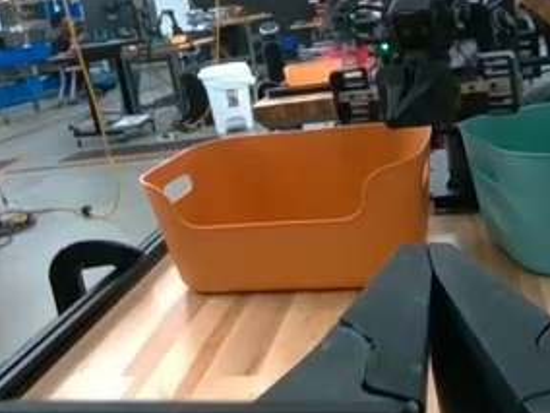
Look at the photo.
Estimate how far the surface at column 208, row 322 lies from the surface at column 78, row 254 in the physical scene.
Answer:
20.2 centimetres.
How far into the scene is the surface at column 355, row 208, counting from the camera?
Answer:
72.7 centimetres.
Is the distance from the camera to the surface at column 0, row 53 smaller than the distance from the camera to the surface at column 208, row 322?
Answer:
No.
